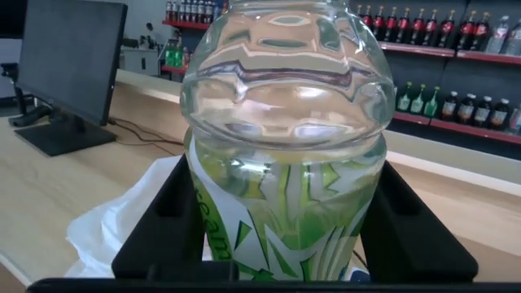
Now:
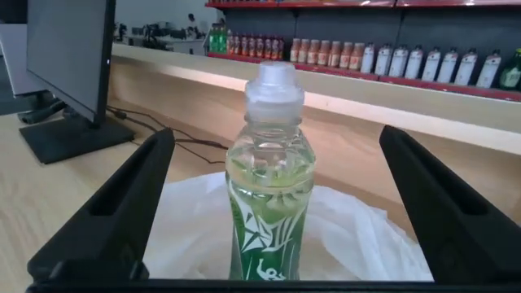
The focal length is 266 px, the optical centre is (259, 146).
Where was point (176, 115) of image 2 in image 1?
[146, 123]
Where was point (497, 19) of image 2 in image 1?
[397, 57]
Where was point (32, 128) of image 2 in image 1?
[25, 130]
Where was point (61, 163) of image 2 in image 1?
[63, 156]
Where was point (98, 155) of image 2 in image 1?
[91, 151]
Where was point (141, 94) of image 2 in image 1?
[115, 105]
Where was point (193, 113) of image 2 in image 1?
[160, 122]
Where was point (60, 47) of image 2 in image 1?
[63, 72]
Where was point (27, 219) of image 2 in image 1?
[56, 187]
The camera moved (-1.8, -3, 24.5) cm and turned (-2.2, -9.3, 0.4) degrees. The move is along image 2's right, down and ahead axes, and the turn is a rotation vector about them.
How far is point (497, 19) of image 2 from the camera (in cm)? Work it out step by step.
In image 1: (397, 57)
Lens distortion: small
Without the rotation = (397, 57) rotated by (2.2, 9.3, -0.4) degrees = (459, 34)
Shift in x = 459 - 497 = -38 px
Pixels from centre = 459 - 259 = 200 px
Depth = (focal length * move right - pixels from centre * move ahead) / shift = (266 * (-1.8) - 200 * 24.5) / (-38) = (-478.8 - 4900) / (-38) = -5378.8 / (-38) = 141.5 cm
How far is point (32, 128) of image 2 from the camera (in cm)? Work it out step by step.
In image 1: (25, 130)
Lens distortion: small
Without the rotation = (25, 130) rotated by (2.2, 9.3, -0.4) degrees = (92, 123)
Shift in x = 92 - 32 = 60 px
Pixels from centre = 92 - 259 = -167 px
Depth = (focal length * move right - pixels from centre * move ahead) / shift = (266 * (-1.8) - (-167) * 24.5) / 60 = (-478.8 - (-4091.5)) / 60 = 3612.7 / 60 = 60.2 cm
